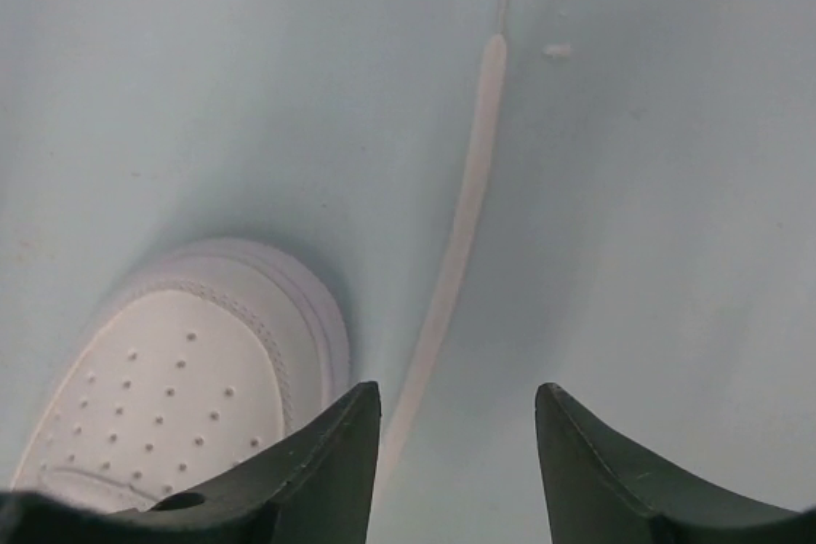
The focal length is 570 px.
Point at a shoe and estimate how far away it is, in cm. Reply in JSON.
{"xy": [213, 357], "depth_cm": 15.4}
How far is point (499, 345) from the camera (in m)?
0.202
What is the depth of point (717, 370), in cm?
20.0
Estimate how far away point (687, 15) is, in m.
0.179
